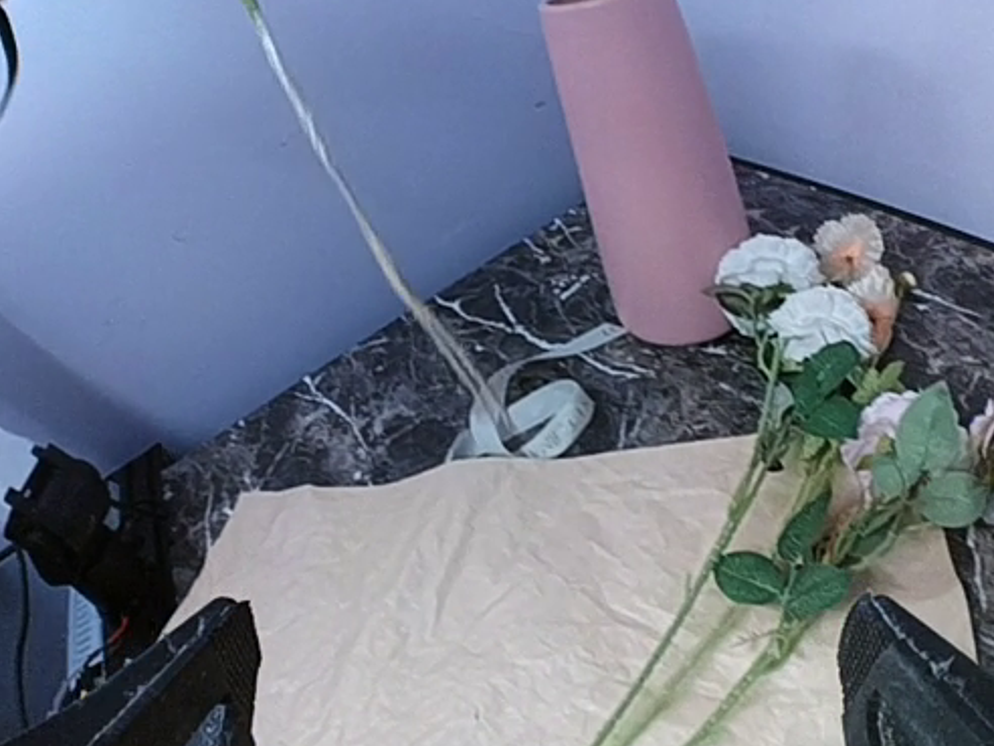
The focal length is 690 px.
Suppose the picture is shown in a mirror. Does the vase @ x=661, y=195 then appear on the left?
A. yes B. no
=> A. yes
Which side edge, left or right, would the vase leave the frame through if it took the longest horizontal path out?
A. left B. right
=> A. left
